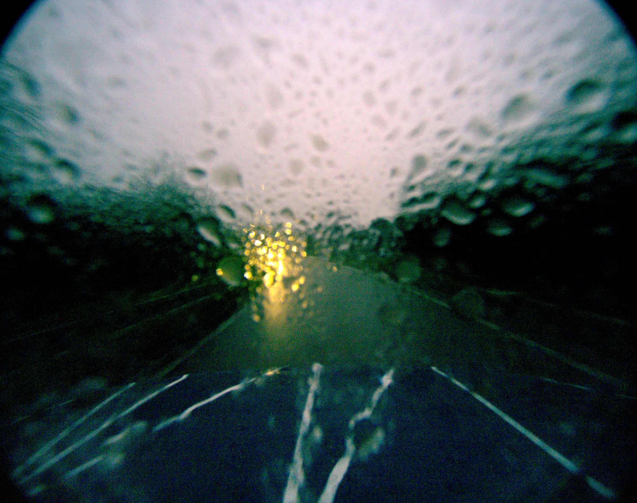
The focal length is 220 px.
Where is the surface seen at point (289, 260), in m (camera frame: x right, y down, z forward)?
(-4.34, 1.02, 32.39)

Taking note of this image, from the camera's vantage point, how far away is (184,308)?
4.99 metres

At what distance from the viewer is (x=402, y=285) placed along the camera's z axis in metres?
10.3

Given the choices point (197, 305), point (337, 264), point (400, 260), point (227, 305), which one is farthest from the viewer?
point (337, 264)

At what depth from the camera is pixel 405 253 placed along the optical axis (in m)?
24.6

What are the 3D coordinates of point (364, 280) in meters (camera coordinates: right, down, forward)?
(2.52, 1.50, 12.50)

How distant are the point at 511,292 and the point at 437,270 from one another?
6467 mm

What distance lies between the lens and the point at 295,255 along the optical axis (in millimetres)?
42977

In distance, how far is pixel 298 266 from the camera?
22.3 m

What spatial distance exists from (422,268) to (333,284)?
955cm

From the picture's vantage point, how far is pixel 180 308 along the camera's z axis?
4923 millimetres

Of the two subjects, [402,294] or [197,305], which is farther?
[402,294]

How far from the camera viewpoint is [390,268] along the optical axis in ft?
69.7

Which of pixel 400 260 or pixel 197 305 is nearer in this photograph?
pixel 197 305

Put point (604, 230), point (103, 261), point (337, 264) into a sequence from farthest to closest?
point (337, 264), point (103, 261), point (604, 230)

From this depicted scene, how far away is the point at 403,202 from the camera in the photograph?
2514cm

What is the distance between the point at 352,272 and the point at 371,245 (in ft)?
193

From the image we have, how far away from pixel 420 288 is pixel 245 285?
7825 mm

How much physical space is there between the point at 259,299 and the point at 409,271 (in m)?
14.2

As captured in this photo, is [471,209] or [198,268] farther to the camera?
[198,268]

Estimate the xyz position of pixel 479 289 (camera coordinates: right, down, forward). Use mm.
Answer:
(7656, 1695, 10695)

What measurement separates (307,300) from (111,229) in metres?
15.2

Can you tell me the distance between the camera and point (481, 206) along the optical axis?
13.6 m
